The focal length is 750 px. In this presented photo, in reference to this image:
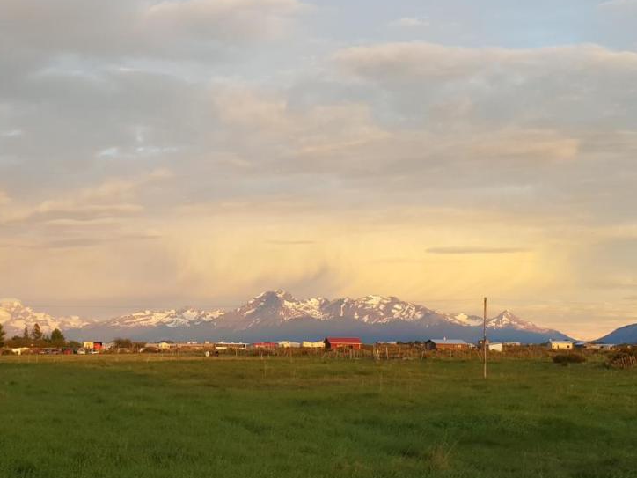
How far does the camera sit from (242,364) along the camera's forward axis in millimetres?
73342

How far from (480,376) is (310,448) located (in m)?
32.3

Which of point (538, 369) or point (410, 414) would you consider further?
point (538, 369)

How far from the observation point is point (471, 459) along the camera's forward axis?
17.8 meters

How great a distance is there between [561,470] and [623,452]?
9.99ft

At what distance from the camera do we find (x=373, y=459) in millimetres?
16984

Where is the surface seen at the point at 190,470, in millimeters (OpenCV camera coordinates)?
(-2475, 4466, 14277)

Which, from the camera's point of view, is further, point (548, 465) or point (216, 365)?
point (216, 365)

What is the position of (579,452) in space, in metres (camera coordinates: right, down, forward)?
(6.38, 5.27, 19.33)

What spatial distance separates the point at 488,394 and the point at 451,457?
16.4 meters

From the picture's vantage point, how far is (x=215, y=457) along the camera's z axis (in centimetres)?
1616

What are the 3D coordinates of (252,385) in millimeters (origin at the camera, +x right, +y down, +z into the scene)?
(-3639, 8033, 40976)

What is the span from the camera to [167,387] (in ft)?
124

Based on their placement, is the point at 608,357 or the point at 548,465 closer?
the point at 548,465

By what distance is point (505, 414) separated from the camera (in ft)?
83.7

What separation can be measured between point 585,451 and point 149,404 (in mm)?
15059

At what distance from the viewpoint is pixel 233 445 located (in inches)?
700

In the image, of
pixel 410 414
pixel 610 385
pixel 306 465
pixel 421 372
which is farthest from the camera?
pixel 421 372

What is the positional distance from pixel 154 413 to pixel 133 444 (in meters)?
7.36

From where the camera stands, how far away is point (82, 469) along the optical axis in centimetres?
1412

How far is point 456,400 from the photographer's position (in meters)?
30.3

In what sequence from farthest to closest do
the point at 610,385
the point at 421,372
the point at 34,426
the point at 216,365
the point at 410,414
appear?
the point at 216,365
the point at 421,372
the point at 610,385
the point at 410,414
the point at 34,426

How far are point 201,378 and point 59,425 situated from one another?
85.3 ft
